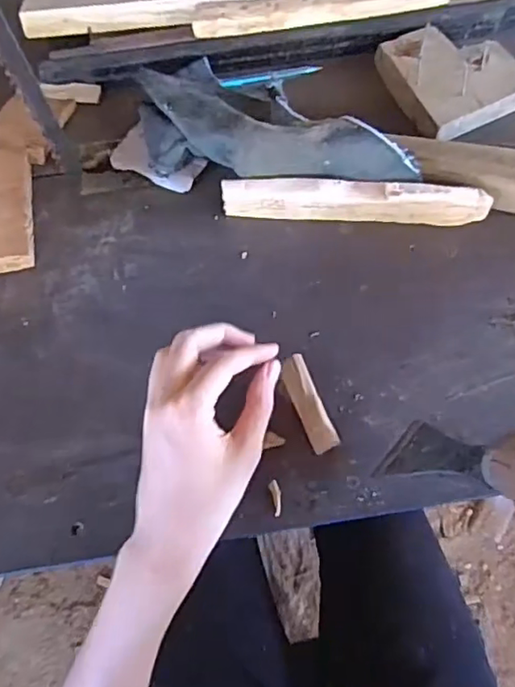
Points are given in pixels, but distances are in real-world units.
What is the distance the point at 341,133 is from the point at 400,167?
5.2cm

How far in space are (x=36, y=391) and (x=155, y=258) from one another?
0.443 feet

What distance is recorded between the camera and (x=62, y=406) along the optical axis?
414 millimetres

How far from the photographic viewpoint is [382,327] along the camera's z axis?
0.433 m

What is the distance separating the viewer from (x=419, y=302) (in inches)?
17.31

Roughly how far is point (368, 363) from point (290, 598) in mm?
756

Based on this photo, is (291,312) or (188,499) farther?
(291,312)

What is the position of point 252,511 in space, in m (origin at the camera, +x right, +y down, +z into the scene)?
(-0.003, 0.106, 0.370)

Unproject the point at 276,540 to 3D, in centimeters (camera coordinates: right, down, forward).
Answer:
(3.5, 36.3, 108.2)

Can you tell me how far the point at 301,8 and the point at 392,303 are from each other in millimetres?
300

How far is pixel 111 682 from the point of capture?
32.6 centimetres

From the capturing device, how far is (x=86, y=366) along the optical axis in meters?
0.426

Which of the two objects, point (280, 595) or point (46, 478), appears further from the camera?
point (280, 595)

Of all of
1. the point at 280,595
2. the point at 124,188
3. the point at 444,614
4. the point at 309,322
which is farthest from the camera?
the point at 280,595

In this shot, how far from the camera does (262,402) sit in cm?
36.0

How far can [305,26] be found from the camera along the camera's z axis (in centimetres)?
53.0

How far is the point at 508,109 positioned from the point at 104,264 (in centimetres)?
38.2

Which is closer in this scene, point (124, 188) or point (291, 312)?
point (291, 312)

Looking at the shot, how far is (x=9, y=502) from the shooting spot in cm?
38.4

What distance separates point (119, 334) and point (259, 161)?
0.557 feet

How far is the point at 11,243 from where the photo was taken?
45.7 cm

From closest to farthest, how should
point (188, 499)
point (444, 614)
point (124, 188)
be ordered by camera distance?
point (188, 499)
point (124, 188)
point (444, 614)

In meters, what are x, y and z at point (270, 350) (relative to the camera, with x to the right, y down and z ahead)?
(0.009, 0.005, 0.377)
